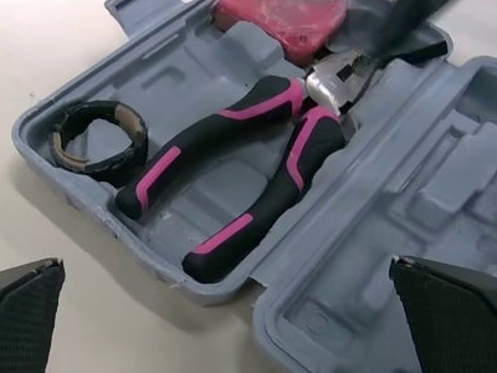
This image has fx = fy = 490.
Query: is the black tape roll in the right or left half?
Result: left
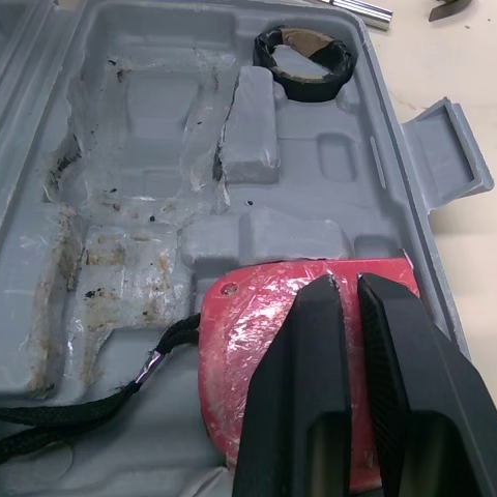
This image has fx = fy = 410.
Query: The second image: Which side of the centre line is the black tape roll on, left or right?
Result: right
